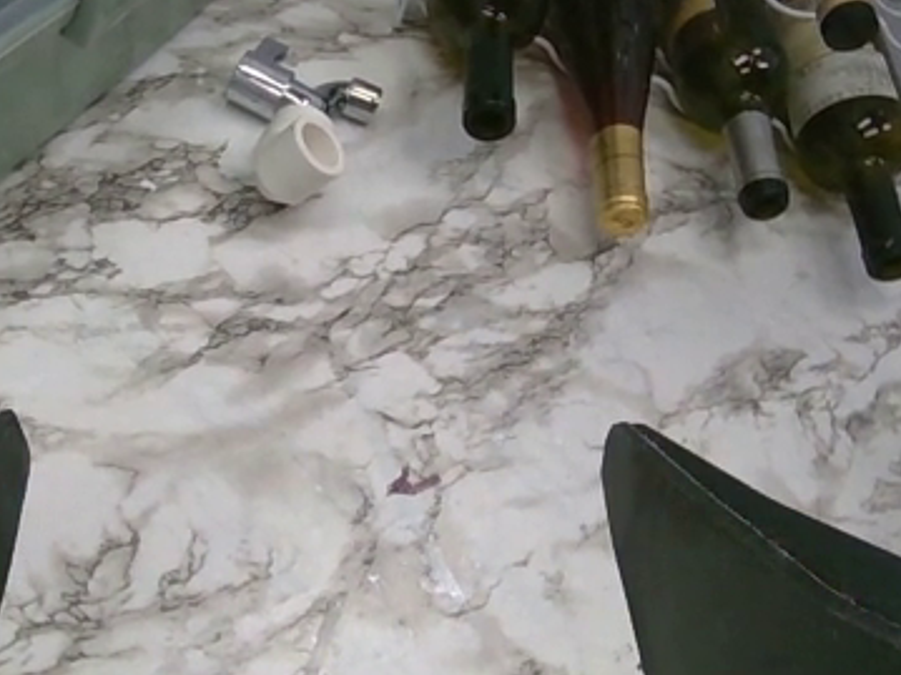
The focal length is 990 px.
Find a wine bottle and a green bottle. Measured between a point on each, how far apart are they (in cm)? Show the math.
Wine bottle: pixel (719, 38), depth ~ 63.8 cm
Green bottle: pixel (854, 131), depth ~ 63.8 cm
Gap across the image ~ 10.7 cm
Depth gap = 63.8 - 63.8 = 0.0 cm
Straight-line distance = sqrt(gap across the image**2 + depth gap**2) = sqrt(10.7**2 + 0.0**2) = 10.7 cm
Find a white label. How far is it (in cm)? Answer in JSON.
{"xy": [842, 76], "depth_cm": 65.0}
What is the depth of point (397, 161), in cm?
56.7
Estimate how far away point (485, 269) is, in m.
0.541
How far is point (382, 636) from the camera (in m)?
0.404
